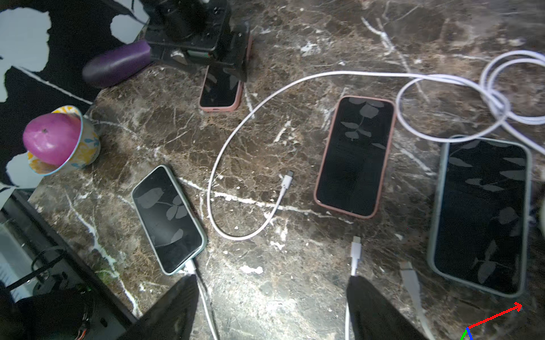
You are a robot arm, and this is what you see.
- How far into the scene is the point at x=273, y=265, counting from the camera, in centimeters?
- 24.4 cm.
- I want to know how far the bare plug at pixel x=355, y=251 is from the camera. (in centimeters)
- 22.0 cm.
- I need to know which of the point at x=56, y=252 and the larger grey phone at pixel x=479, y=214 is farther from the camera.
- The point at x=56, y=252.
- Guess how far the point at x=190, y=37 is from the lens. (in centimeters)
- 21.0 cm.
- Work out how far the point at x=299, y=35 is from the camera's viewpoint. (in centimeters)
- 32.7 cm.
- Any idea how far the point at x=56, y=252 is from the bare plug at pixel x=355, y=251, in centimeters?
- 46.4 cm.
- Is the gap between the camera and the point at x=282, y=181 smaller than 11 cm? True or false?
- False.
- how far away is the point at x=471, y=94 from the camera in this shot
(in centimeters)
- 24.0 cm.
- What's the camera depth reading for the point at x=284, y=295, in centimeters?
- 23.2 cm.
